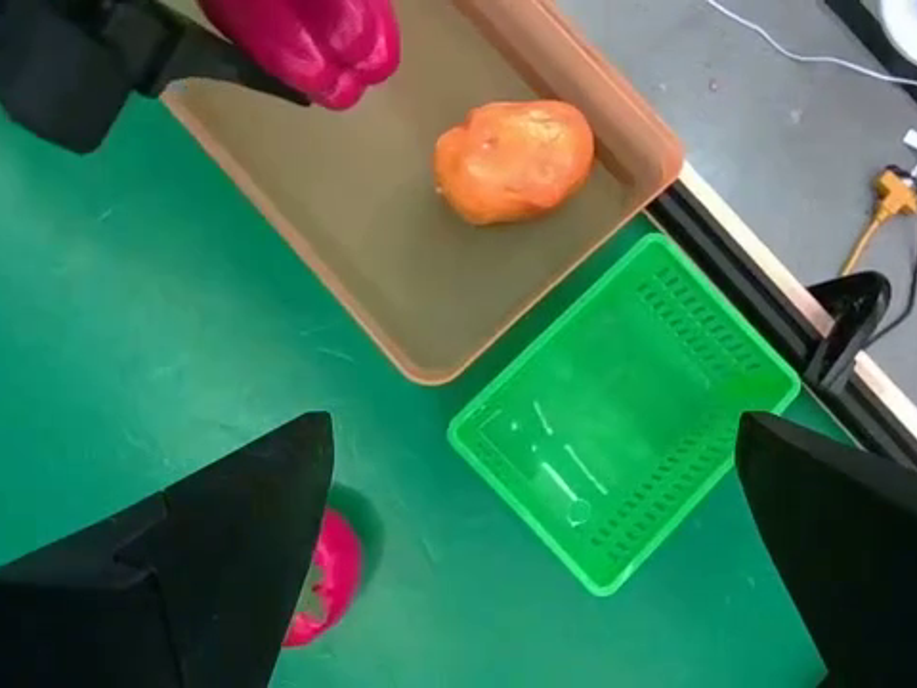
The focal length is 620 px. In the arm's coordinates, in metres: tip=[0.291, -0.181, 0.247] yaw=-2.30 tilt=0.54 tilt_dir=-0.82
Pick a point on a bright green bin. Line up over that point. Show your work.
Bright green bin: pixel (619, 450)
Spot straight below the gripper: (486, 448)
Gap right in the image ≈ 0.079 m
Gap up in the image ≈ 0.000 m
Image right, in the arm's axes = (cos(yaw), sin(yaw)) = (cos(-2.30), sin(-2.30)) = (-0.666, -0.746)
Image up, in the arm's axes = (-sin(yaw), cos(yaw)) = (0.746, -0.666)
Move = gap right × image right + gap up × image up = 0.079 × (-0.666, -0.746) + 0.000 × (0.746, -0.666) = (-0.053, -0.059) m
Target = tip + move = (0.291, -0.181) + (-0.053, -0.059) = (0.238, -0.240) m
Distance to move = √((-0.053)² + (-0.059)²) = 0.079 m
Already lined up (within 0.02 m)? 0.079 ≥ 0.02, so no
